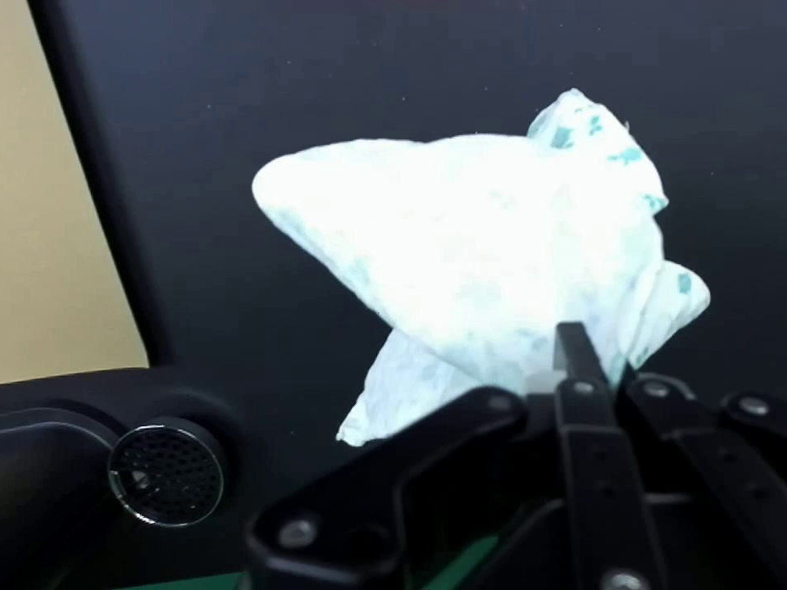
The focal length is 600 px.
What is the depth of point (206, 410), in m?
0.484
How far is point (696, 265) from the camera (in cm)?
45.7
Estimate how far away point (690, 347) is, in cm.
47.5
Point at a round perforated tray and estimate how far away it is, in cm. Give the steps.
Pixel: (167, 472)
Edges: (107, 468), (225, 476)
Size in the image = √((225 - 107)² + (476 - 468)²) = 118 px
Real size ≈ 9.5 cm
Depth = focal length × real size / size in the image = 600 × 9.5 / 118 = 48.3 cm
